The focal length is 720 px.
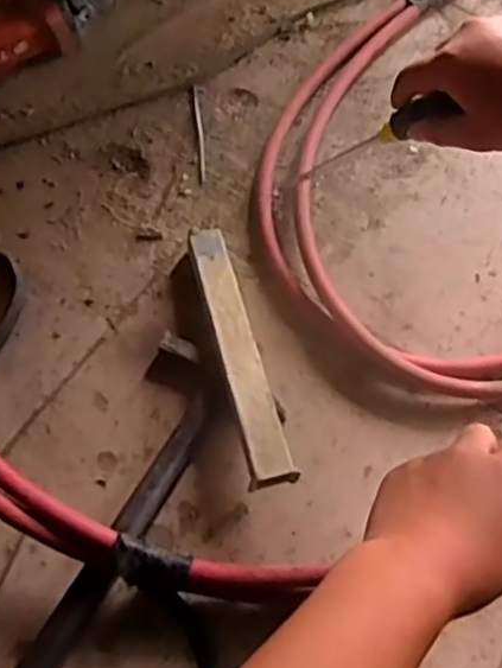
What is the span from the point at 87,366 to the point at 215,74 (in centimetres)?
33.1

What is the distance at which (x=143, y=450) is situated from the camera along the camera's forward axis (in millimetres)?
583

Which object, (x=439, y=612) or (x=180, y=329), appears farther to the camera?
(x=180, y=329)

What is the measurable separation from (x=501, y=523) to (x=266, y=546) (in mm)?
210

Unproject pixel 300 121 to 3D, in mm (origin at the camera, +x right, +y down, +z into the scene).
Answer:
(51, -214, 703)

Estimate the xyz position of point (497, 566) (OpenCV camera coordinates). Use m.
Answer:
(0.134, 0.125, 0.384)

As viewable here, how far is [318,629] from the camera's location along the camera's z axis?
0.983ft

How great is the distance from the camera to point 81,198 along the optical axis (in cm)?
67.5

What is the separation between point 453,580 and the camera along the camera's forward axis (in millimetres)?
361

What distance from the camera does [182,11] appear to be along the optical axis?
30.06 inches

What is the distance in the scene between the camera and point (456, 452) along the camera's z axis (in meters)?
0.42

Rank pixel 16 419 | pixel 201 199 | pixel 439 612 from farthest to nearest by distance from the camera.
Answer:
pixel 201 199 > pixel 16 419 > pixel 439 612

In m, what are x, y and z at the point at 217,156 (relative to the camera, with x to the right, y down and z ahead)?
(-0.031, -0.174, 0.691)

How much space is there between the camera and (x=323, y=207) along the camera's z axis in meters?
0.66

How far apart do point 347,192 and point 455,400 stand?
0.22 meters

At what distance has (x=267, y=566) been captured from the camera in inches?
20.65

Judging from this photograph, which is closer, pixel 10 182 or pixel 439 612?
pixel 439 612

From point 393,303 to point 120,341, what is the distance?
0.777ft

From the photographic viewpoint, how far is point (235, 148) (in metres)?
0.69

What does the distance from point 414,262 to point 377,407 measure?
0.14m

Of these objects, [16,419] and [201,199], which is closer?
[16,419]

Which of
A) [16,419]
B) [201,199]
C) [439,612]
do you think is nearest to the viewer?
[439,612]

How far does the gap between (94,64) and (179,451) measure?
1.374 feet
